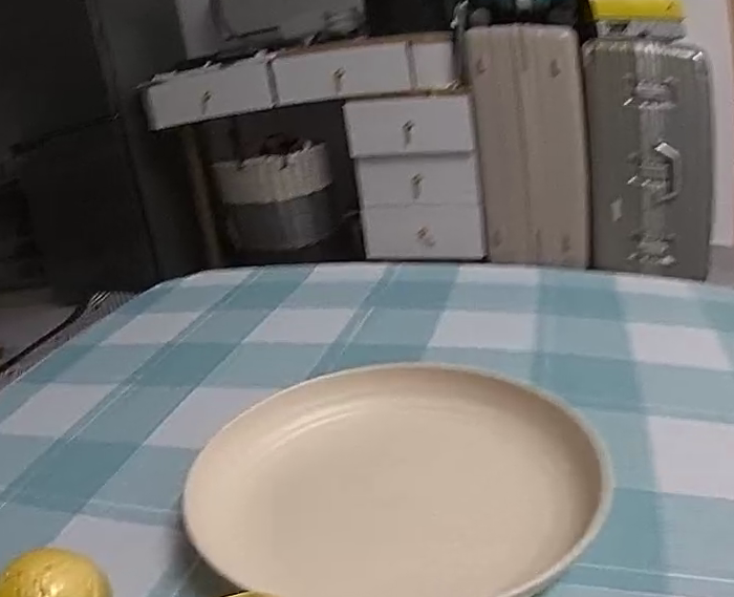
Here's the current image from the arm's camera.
Which is nearer to us in this shot, the surface at (x=88, y=168) or the surface at (x=307, y=367)?
surface at (x=307, y=367)
How far away does the surface at (x=220, y=547) sit from the point where this was shot in inches?
10.2
I want to know how far the surface at (x=495, y=363) is from the camera. I need it in inches.
17.0
Now find how far the surface at (x=250, y=360) is from the surface at (x=307, y=367). I need it in inches.
2.0
What's the range from the camera to the surface at (x=537, y=124) in inches?
64.2
